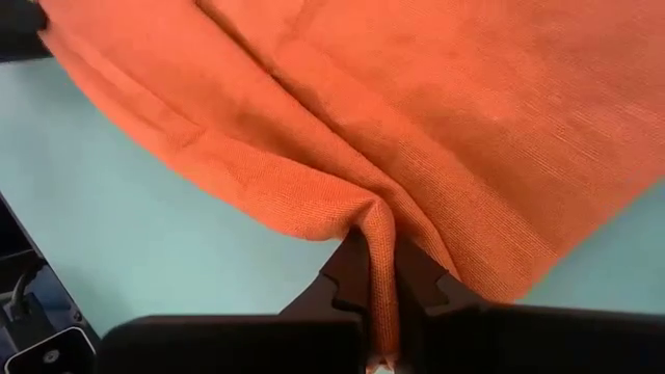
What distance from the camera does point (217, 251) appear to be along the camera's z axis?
7.33 inches

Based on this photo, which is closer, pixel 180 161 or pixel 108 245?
pixel 180 161

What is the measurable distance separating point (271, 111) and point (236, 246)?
0.08 m

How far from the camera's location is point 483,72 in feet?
0.37

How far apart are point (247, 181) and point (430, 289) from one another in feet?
0.27

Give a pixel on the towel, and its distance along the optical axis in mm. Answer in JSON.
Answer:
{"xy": [379, 249], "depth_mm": 89}

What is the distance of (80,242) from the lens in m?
0.25

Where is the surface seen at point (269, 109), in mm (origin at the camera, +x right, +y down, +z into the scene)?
(-26, -32, 136)

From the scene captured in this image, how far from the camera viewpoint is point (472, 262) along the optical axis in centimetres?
11.5

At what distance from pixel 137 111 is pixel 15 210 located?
0.720 ft

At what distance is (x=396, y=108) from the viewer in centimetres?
12.5

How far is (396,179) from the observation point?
4.77 inches

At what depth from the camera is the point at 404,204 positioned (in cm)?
11.3

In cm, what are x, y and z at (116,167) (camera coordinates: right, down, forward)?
(-13.7, -1.3, 21.2)

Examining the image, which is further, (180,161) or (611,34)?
(180,161)

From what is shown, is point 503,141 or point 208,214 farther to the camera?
point 208,214

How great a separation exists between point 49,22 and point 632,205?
274 millimetres

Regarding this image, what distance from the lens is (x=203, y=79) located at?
0.15m
